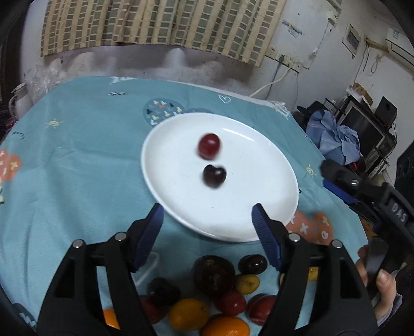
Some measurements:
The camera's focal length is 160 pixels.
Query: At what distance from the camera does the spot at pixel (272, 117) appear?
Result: 46.6 cm.
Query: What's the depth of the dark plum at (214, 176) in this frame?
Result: 21.6 cm.
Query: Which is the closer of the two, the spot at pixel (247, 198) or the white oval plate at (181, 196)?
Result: The white oval plate at (181, 196).
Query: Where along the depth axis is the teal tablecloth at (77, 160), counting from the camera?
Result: 18.5 cm.
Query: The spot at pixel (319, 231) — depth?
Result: 21.5 cm.
